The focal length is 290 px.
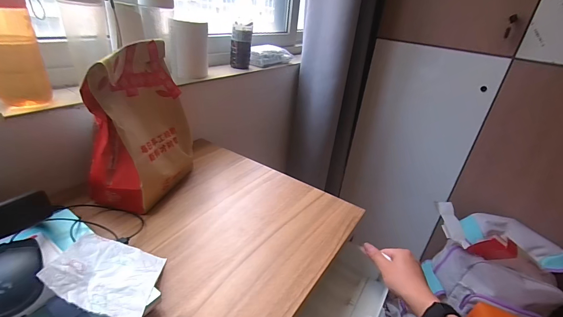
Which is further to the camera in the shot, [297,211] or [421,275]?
[297,211]

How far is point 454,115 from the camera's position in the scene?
1.023m

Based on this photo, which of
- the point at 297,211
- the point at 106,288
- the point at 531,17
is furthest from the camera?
the point at 531,17

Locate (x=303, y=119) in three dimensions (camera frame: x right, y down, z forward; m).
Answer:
(0.087, -0.150, 1.113)

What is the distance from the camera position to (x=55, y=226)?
17.16 inches

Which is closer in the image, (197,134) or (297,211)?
(297,211)

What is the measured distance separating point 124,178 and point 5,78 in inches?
9.46

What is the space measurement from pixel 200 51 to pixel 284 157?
0.547 metres

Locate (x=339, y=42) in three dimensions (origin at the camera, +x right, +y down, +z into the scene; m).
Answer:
(0.191, -0.385, 0.950)

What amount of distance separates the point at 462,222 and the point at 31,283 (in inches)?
44.71

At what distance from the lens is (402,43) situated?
1038mm

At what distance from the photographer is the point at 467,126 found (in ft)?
3.310

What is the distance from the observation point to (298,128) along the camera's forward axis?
113.2 cm

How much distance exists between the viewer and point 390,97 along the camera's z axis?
1.142 m

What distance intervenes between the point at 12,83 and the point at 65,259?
0.327m

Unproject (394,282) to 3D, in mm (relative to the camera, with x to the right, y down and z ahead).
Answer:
(183, 200, 463)

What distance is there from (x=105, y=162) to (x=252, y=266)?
0.295 meters

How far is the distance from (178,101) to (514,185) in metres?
1.135

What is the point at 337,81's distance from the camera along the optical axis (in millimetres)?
1002

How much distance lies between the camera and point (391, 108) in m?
1.156

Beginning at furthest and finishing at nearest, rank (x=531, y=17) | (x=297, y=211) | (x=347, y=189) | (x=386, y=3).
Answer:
(x=347, y=189) → (x=386, y=3) → (x=531, y=17) → (x=297, y=211)

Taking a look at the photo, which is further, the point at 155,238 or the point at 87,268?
the point at 155,238

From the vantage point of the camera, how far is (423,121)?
1.106m
